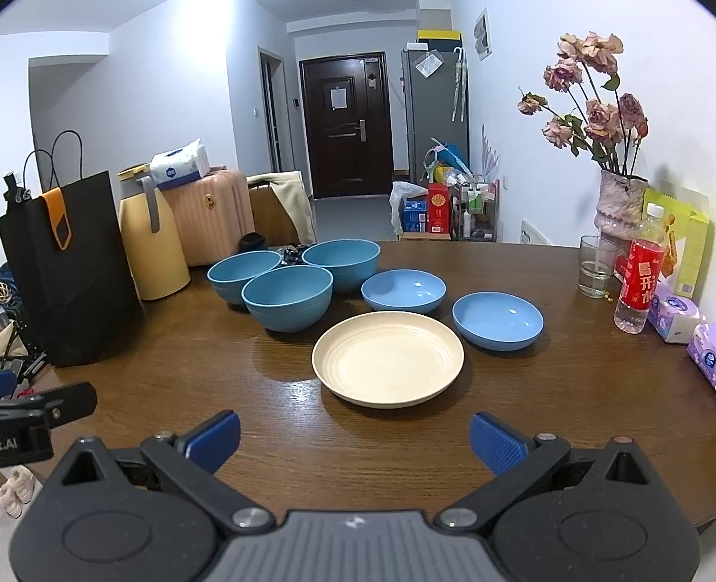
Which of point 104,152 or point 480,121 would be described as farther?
point 104,152

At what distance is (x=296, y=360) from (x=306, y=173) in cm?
488.8

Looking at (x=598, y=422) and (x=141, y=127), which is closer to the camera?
(x=598, y=422)

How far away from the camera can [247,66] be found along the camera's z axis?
9.460 ft

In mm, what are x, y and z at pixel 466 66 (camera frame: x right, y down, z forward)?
(993, -2111, 2673)

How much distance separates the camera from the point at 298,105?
4698mm

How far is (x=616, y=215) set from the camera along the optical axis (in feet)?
2.040

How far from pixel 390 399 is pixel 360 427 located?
0.164 feet

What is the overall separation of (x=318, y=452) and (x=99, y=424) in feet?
1.092

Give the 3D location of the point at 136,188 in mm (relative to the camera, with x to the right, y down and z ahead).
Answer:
(-478, -236, 634)

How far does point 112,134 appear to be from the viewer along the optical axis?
2652 mm

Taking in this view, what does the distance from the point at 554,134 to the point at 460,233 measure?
1.671 m

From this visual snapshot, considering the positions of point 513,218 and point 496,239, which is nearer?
point 513,218

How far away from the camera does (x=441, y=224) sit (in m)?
2.132

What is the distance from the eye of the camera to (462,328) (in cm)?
47.7

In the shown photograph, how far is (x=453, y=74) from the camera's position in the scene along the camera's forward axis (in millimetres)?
2782

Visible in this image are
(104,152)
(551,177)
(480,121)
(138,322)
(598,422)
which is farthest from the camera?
(104,152)

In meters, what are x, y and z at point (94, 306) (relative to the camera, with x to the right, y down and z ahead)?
(-0.509, 0.016, 0.542)

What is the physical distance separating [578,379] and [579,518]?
0.440 meters

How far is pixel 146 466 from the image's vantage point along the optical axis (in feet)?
0.228

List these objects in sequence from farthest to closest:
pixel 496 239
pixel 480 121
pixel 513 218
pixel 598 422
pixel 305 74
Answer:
pixel 305 74, pixel 480 121, pixel 496 239, pixel 513 218, pixel 598 422

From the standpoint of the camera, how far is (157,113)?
8.489ft

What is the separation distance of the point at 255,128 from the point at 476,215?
2.386 m
